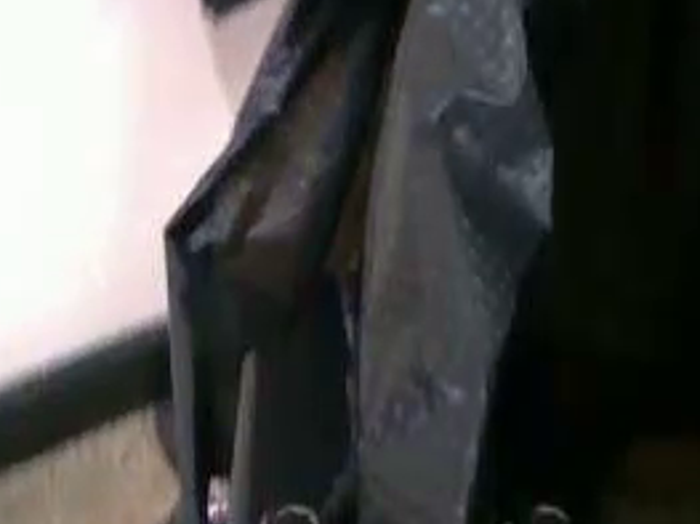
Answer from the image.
how far away is pixel (91, 6) from the camera in this shot
(1) 0.199 m (2) 0.409 m (3) 0.840 m
(2) 0.409 m

how far away is pixel (267, 163) from the camera in this shot
(1) 0.080 m (2) 0.132 m
(2) 0.132 m

how far away is pixel (328, 203) from the camera in this shot
(1) 0.132 m (2) 0.263 m
(1) 0.132 m

how far away is pixel (176, 1) from the camera in this shot
(1) 0.214 m (2) 0.108 m (3) 0.055 m (4) 0.423 m
(4) 0.423 m

how far away is pixel (107, 437) from the camera in this shot
(1) 0.738 m (2) 0.375 m (3) 0.526 m
(3) 0.526 m

